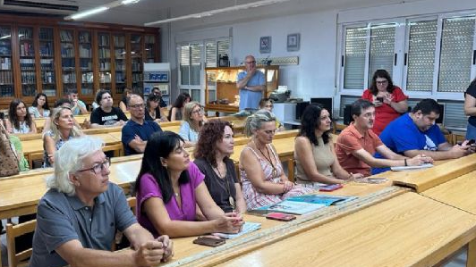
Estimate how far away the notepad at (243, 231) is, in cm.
172.4
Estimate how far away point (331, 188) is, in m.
2.40
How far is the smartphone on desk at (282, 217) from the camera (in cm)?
185.6
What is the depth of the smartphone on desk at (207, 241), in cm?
162.8
